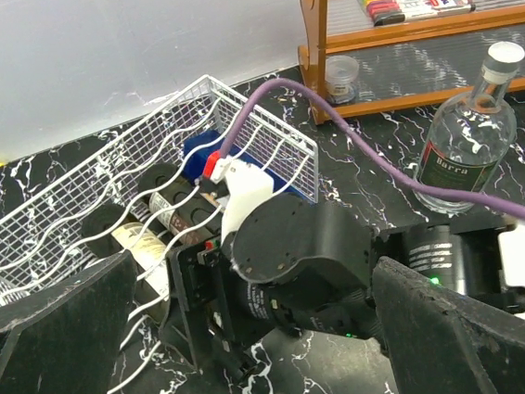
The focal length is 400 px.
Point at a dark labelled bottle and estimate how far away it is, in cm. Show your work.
Position in the image: (474, 123)
Opposite edges: (442, 104), (515, 129)
Size in the image = √((515 − 442)² + (129 − 104)²) = 77 px
Actual size ≈ 8.5 cm
Depth = focal length × actual size ÷ size in the image = 400 × 8.5 ÷ 77 = 44.2 cm
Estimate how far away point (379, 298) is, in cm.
14.0
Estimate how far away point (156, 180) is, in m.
0.56
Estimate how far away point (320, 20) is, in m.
0.51
